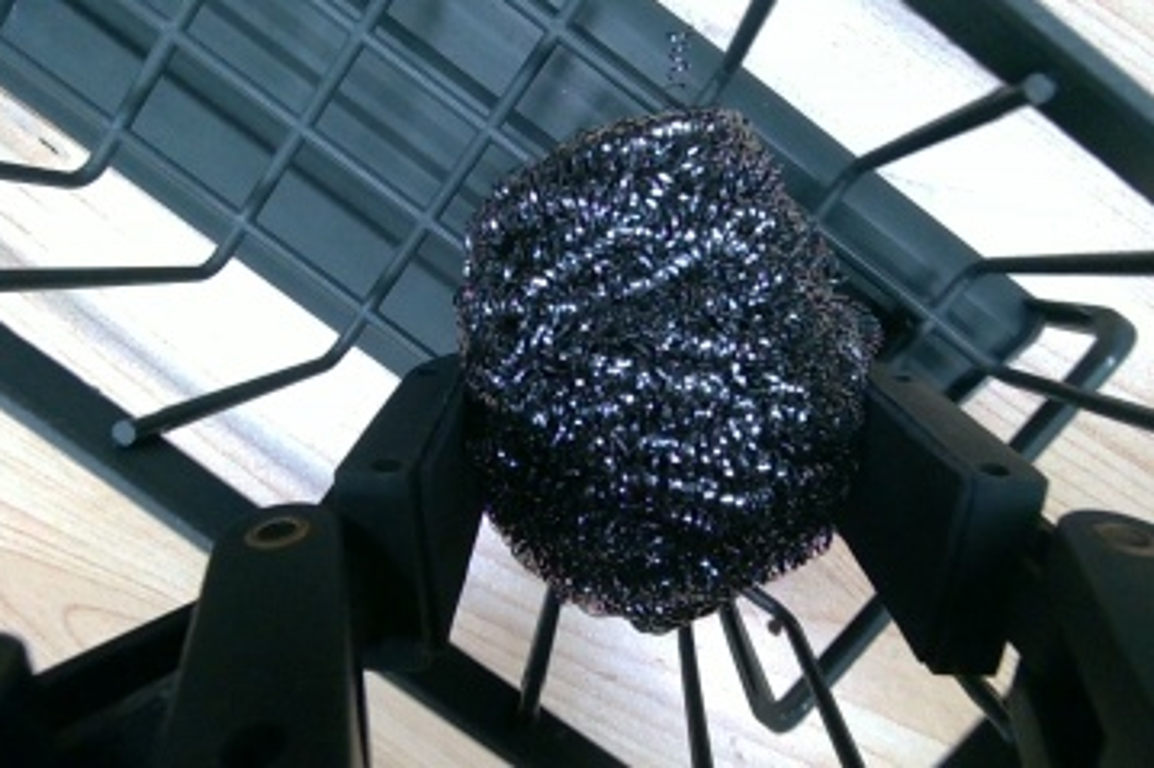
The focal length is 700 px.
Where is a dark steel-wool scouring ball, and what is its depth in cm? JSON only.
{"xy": [670, 348], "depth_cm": 7.6}
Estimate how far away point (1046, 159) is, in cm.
16.2
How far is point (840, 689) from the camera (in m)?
0.185
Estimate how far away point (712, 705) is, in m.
0.187
